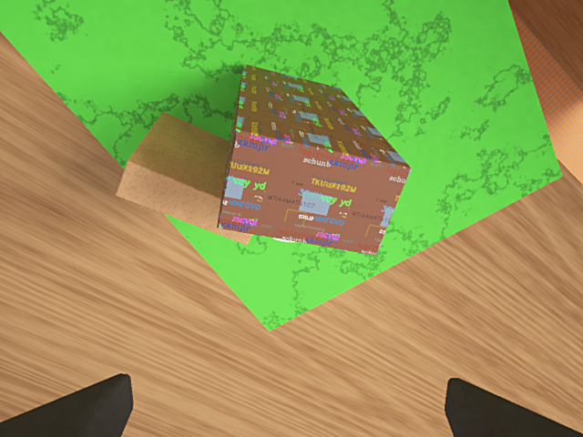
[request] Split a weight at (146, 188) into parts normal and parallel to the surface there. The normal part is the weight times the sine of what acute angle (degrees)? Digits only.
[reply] 90
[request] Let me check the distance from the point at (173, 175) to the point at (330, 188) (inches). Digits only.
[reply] 6
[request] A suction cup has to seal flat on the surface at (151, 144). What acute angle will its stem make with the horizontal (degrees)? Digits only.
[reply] 0
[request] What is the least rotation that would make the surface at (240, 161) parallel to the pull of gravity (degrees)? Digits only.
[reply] 90
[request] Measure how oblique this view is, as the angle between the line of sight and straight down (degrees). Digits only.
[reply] 29
